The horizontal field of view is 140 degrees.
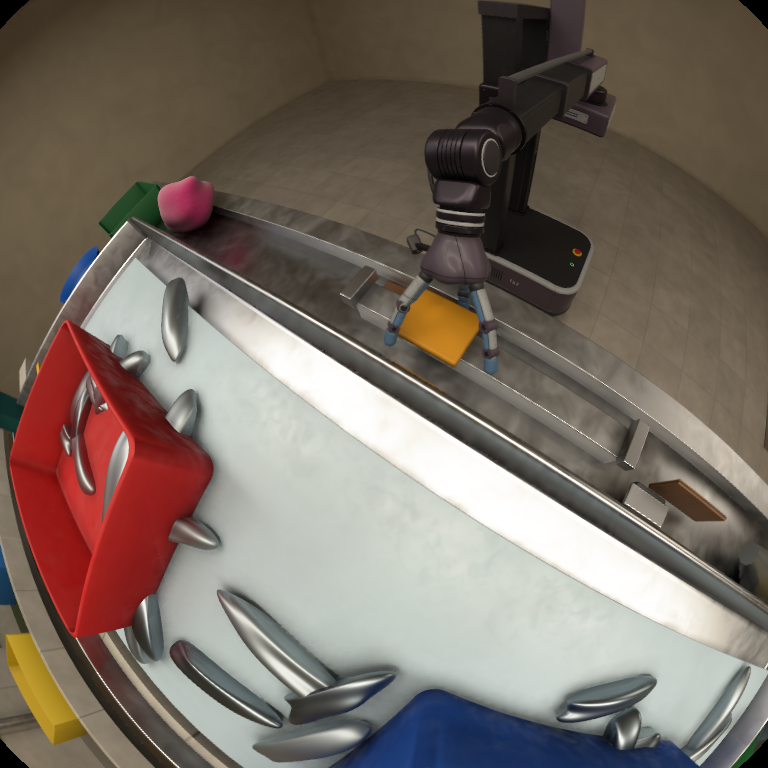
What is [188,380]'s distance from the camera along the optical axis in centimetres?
51.0

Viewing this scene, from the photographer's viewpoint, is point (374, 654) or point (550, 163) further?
point (550, 163)

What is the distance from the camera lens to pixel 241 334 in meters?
0.57

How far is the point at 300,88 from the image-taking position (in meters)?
3.11

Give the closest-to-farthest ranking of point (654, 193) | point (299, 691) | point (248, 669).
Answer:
point (299, 691) < point (248, 669) < point (654, 193)

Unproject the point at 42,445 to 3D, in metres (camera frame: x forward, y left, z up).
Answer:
(0.450, 0.872, -0.157)

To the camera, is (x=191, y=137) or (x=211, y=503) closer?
(x=211, y=503)

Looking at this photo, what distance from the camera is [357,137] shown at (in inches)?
90.01

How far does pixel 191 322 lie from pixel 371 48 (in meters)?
4.86

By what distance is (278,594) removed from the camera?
361 mm

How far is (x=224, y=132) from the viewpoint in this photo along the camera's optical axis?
2808mm

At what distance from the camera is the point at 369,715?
0.27m

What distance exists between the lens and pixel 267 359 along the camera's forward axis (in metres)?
0.53

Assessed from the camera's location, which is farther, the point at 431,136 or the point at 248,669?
the point at 248,669

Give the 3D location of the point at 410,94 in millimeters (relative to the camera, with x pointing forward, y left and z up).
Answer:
(2609, -314, 3427)

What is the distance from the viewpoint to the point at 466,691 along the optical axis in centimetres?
27.1

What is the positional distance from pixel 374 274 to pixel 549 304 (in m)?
1.10

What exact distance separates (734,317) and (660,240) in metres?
0.78

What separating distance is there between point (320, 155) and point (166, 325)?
258.5 centimetres

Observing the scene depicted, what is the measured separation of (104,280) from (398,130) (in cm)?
269.8

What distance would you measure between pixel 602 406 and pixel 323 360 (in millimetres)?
470

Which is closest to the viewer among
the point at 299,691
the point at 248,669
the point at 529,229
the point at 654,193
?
the point at 299,691

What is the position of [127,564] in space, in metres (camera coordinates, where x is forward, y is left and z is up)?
(0.302, 0.380, -0.268)
